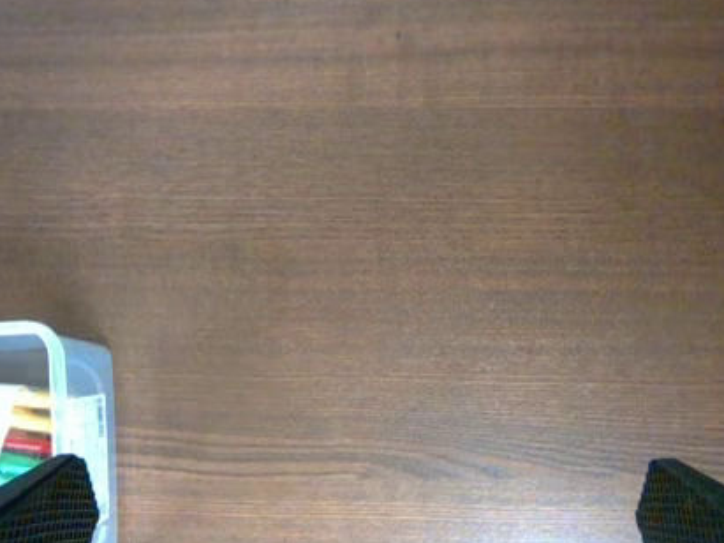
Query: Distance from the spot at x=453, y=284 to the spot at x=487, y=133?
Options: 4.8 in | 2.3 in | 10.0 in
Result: 4.8 in
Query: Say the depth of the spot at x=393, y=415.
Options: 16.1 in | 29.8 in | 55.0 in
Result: 16.1 in
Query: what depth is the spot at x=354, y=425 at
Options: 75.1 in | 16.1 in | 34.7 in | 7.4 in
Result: 16.1 in
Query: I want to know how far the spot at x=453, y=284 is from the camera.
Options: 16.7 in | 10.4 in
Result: 16.7 in
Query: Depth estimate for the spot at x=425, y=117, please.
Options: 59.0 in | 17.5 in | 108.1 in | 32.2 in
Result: 17.5 in
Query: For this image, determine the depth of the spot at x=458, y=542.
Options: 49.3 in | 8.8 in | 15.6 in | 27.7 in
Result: 15.6 in
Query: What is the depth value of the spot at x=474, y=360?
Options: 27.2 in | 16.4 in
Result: 16.4 in
